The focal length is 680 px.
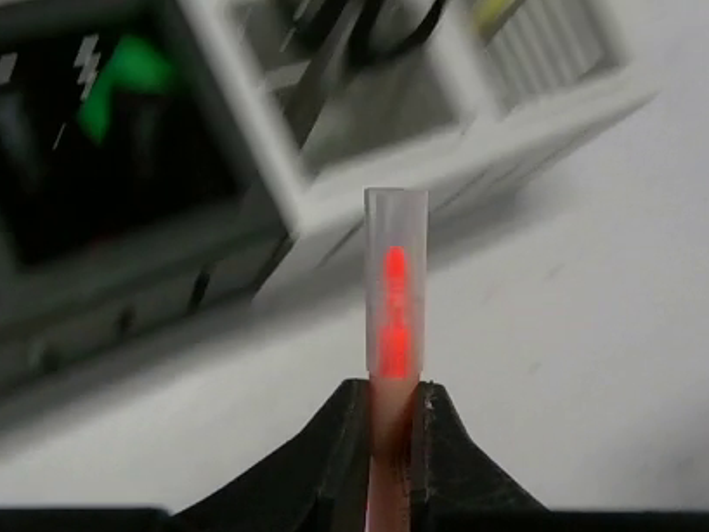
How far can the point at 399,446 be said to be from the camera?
12.9cm

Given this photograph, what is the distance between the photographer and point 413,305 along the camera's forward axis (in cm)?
13.7

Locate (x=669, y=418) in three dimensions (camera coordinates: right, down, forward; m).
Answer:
(0.207, 0.100, 0.422)

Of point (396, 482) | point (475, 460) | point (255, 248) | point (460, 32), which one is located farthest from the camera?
point (460, 32)

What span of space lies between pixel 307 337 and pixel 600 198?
0.724 feet

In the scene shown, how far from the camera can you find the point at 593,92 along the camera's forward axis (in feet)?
0.99

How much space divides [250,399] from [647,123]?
33.4 cm

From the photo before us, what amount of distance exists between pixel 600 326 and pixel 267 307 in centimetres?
21.2

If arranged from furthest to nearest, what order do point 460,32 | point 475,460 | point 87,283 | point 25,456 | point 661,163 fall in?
point 661,163 → point 25,456 → point 460,32 → point 87,283 → point 475,460

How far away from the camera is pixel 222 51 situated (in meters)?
0.26

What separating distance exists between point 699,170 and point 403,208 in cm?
42.0

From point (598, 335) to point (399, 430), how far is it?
1.076 feet

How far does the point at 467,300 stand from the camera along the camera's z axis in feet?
1.32

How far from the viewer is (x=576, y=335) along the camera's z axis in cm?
41.7

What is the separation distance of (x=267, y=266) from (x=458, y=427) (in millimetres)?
202

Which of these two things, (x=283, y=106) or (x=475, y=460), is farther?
(x=283, y=106)

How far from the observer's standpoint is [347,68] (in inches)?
11.24

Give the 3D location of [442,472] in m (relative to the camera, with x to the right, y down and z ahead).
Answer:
(0.012, 0.028, 0.090)

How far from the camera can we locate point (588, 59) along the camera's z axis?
335mm

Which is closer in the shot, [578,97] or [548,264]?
[578,97]

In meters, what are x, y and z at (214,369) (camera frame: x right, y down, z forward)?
(-0.072, 0.054, 0.354)

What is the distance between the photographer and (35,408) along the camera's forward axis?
0.33 m
